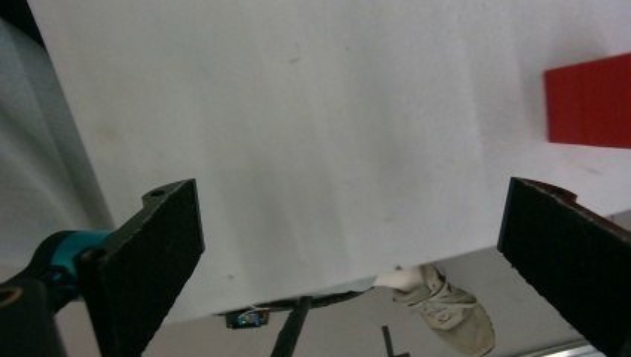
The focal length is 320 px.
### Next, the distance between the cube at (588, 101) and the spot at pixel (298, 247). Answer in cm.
12.8 centimetres

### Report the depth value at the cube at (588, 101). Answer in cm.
12.1 centimetres

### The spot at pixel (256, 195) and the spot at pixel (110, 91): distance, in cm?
7.4 centimetres

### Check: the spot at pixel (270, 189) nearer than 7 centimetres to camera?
No

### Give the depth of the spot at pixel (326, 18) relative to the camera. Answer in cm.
13.2 centimetres

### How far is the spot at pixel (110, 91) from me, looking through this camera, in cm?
13.3 centimetres

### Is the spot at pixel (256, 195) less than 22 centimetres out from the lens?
Yes

